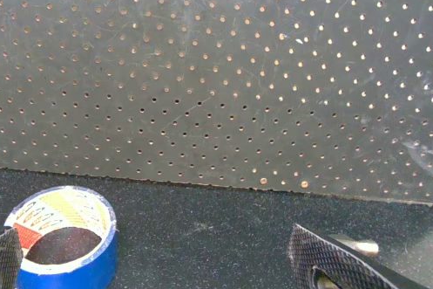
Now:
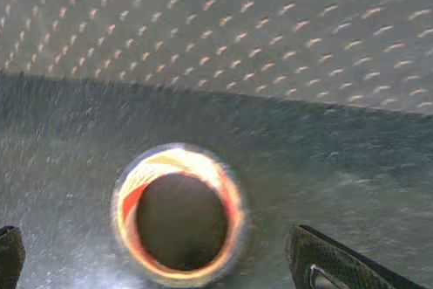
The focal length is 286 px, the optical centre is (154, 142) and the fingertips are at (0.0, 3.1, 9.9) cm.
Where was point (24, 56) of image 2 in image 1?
out of view
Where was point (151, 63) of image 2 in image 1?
[59, 152]
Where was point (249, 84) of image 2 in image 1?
[131, 168]
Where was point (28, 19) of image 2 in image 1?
out of view
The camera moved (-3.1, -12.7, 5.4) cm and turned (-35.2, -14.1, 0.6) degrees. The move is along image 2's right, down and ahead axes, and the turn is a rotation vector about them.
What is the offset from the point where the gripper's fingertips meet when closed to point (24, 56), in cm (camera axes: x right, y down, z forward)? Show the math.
Same point in image 1: out of view, so can't triangulate
Estimated depth ≈ 28.7 cm
Right of the camera = (x − centre x) × depth / focal length = (24 − 154) × 28.7 / 286 = -13.0 cm
Down from the camera = (y − centre y) × depth / focal length = (56 − 142) × 28.7 / 286 = -8.6 cm
Offset = (right, down, depth) − fingertips = (-13.0, -8.6, 28.7) − (0.0, 3.1, 9.9) = (-13.0, -11.7, 18.8) cm
Would the fingertips close on that exact spot? no
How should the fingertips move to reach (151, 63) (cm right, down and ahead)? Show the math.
Same point in image 1: (59, 152)
Lens distortion: small
Without the rotation = (59, 152) rotated by (35.2, 14.1, -0.6) degrees = (124, -40)
Disparity in y = -40 − 63 = -103 px
Pixels from centre = -40 − 142 = -182 px
Depth = (focal length × move down − pixels from centre × move ahead) / disparity = (286 × (-12.7) − (-182) × 5.4) / (-103) = (-3632.2 − (-982.8)) / (-103) = -2649.4 / (-103) = 25.7 cm
Right of the camera = (x − centre x) × depth / focal length = (151 − 154) × 25.7 / 286 = -0.3 cm
Down from the camera = (y − centre y) × depth / focal length = (63 − 142) × 25.7 / 286 = -7.1 cm
Offset = (right, down, depth) − fingertips = (-0.3, -7.1, 25.7) − (0.0, 3.1, 9.9) = (-0.3, -10.2, 15.8) cm
Would the fingertips close on that exact spot? no
